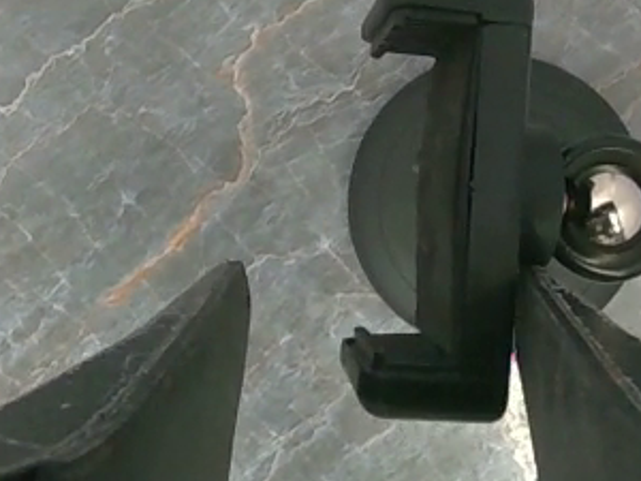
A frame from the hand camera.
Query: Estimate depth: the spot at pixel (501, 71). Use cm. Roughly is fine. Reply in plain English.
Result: The z-distance from the camera to the spot at pixel (501, 71) is 14 centimeters.
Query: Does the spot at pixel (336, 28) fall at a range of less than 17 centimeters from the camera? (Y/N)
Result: N
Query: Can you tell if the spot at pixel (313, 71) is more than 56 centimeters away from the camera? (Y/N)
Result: N
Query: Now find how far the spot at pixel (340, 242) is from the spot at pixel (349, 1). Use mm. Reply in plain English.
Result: Between the spot at pixel (349, 1) and the spot at pixel (340, 242), the distance is 94 millimeters.
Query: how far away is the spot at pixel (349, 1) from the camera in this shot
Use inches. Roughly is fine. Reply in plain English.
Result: The distance from the camera to the spot at pixel (349, 1) is 13 inches.
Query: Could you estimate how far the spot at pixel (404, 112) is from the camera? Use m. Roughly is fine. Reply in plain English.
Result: Relative to the camera, the spot at pixel (404, 112) sits at a depth of 0.32 meters.
